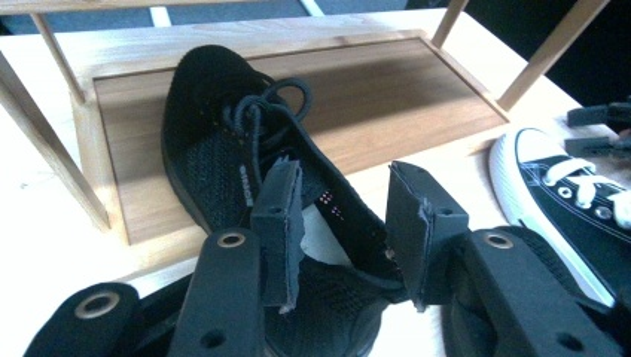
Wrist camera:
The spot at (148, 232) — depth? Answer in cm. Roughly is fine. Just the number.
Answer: 23
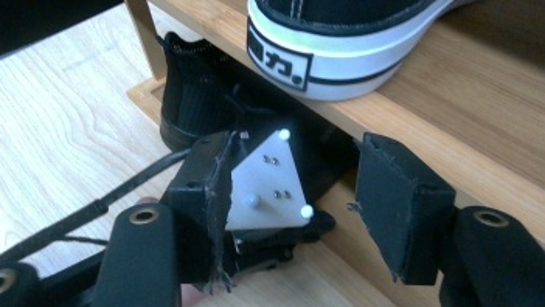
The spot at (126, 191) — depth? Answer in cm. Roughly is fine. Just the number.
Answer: 19
